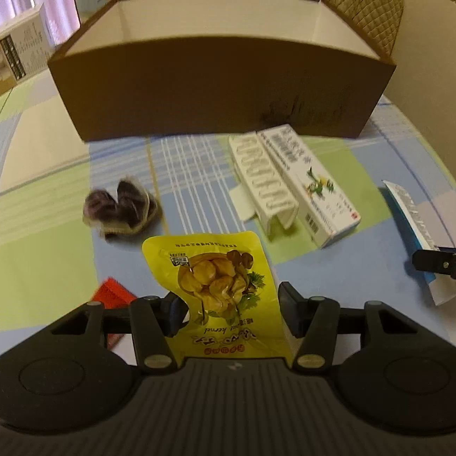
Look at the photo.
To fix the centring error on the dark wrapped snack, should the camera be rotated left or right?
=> Left
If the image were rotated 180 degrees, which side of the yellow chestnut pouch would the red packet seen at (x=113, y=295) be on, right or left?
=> Right
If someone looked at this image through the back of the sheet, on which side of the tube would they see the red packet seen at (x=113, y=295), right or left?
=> Right
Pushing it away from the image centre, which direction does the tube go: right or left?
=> Right
